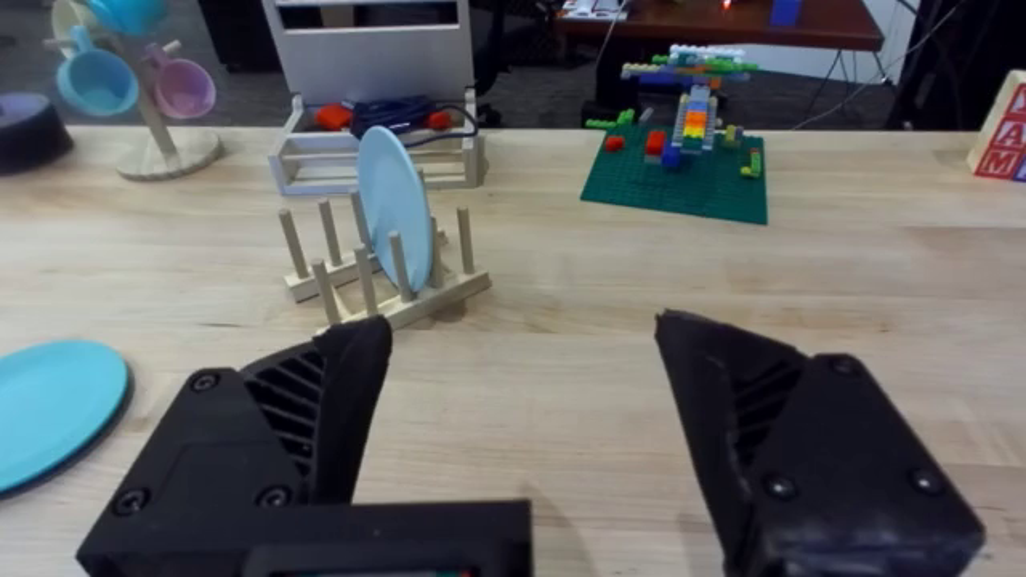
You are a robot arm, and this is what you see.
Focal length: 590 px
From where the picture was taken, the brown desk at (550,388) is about 36.5 cm away.
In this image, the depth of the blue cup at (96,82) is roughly 51.8 cm.
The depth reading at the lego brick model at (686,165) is 56.3 cm.
